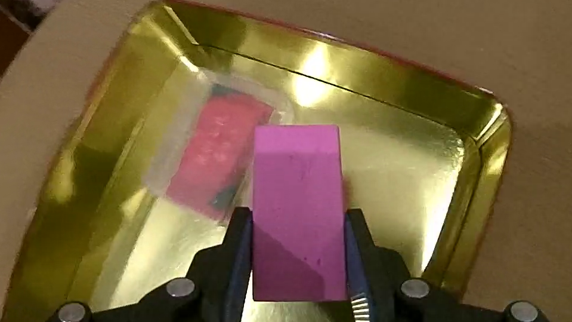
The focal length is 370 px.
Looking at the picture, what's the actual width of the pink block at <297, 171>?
3.0 cm or so.
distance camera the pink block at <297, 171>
The camera is 12.4 cm from the pink block at <297, 171>.
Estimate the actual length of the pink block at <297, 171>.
6.0 cm end to end.
